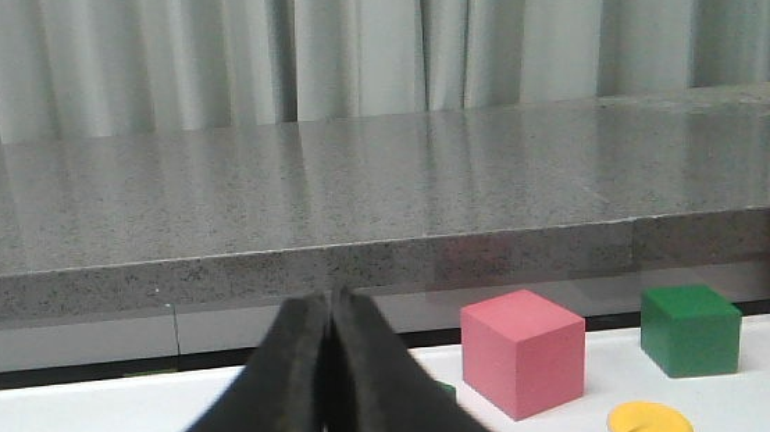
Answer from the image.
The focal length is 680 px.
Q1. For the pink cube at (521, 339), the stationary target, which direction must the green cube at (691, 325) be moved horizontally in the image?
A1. Left.

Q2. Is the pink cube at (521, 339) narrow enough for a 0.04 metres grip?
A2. No.

